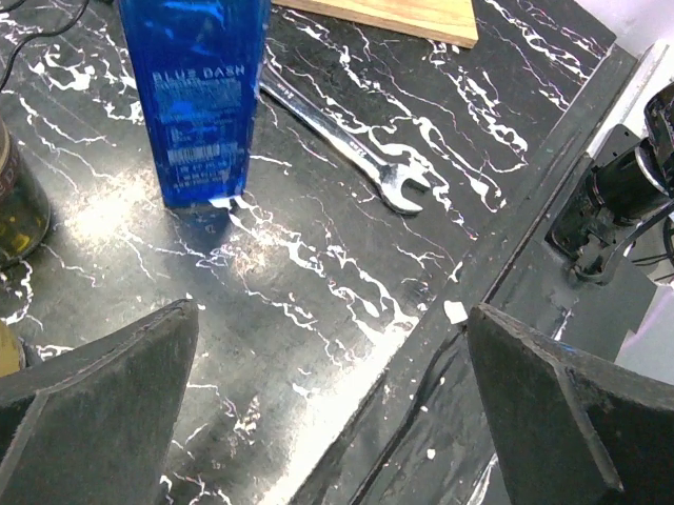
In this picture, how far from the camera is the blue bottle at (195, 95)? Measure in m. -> 0.240m
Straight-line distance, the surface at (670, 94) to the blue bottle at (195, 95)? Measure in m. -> 0.358m
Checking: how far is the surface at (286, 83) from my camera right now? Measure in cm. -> 39.6cm
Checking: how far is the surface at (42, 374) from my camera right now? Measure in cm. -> 8.6cm
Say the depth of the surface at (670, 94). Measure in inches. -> 13.9in
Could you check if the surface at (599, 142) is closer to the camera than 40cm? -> no
